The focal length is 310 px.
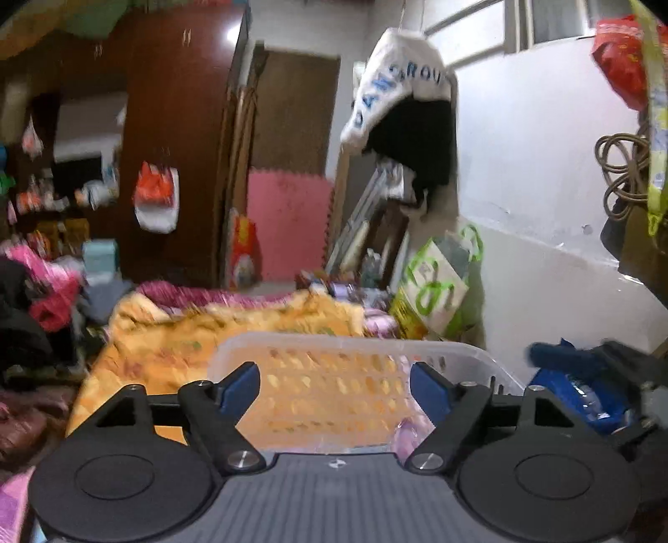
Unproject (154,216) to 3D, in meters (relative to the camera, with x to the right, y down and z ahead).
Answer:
(-1.271, -0.558, 1.878)

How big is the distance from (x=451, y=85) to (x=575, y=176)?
2.585 ft

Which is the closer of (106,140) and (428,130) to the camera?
(428,130)

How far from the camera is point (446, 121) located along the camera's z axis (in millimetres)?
1090

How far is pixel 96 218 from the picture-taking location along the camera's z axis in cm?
179.0

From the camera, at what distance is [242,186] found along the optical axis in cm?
233.3

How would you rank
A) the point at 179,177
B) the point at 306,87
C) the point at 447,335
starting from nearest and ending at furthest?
the point at 447,335 < the point at 179,177 < the point at 306,87

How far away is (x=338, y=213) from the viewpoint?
265.4cm

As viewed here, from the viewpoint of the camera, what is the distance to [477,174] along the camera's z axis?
1005 millimetres

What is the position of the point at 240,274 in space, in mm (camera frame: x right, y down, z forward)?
(-749, -176, 2383)

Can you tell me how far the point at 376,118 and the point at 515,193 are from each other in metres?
0.52

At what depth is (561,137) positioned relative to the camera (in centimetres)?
61.8

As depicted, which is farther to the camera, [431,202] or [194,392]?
[431,202]

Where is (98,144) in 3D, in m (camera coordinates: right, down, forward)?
(-2.081, -1.336, 1.897)

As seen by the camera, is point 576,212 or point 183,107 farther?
point 183,107

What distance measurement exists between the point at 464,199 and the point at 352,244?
0.81m

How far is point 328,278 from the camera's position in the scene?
5.649 feet

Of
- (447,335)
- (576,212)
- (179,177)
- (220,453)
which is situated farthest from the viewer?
(179,177)

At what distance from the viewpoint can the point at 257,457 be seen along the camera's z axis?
0.205 feet

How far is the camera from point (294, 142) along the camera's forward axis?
2.43 metres

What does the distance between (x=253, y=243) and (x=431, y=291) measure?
1.81 m

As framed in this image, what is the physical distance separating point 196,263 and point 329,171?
137.7 centimetres

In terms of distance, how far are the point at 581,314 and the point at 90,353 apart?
4.588 feet
